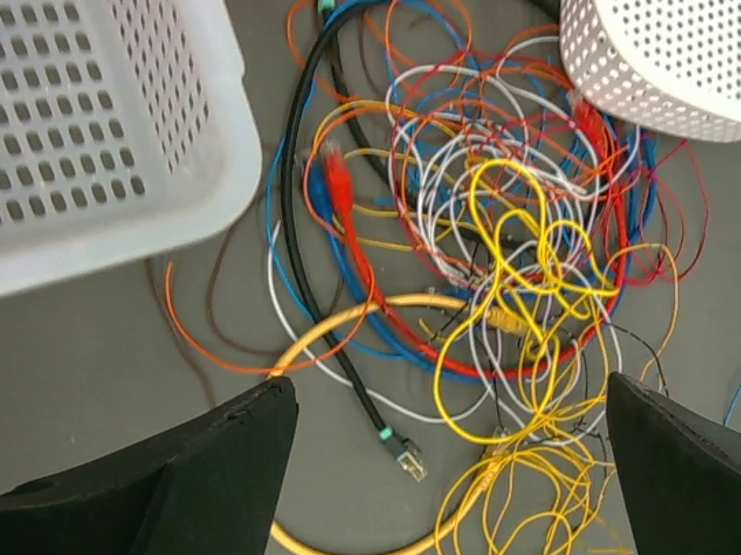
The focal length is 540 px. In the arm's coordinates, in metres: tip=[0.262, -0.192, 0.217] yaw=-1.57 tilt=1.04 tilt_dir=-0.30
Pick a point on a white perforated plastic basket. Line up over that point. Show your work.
White perforated plastic basket: pixel (132, 152)
Going straight down, the gripper lands at: (304, 379)
Offset right in the picture ≈ -0.099 m
Offset up in the picture ≈ 0.123 m
Picture right, in the arm's axes = (cos(yaw), sin(yaw)) = (cos(-1.57), sin(-1.57)) = (0.001, -1.000)
Picture up, in the arm's axes = (-sin(yaw), cos(yaw)) = (1.000, 0.001)
Move = offset right * picture right + offset up * picture up = -0.099 * (0.001, -1.000) + 0.123 * (1.000, 0.001) = (0.123, 0.099) m
Goal = tip + move = (0.262, -0.192) + (0.123, 0.099) = (0.385, -0.093) m
Distance to move = sqrt(0.123^2 + 0.099^2) = 0.158 m
Lined up already (within 0.02 m)? 0.158 >= 0.02, so no
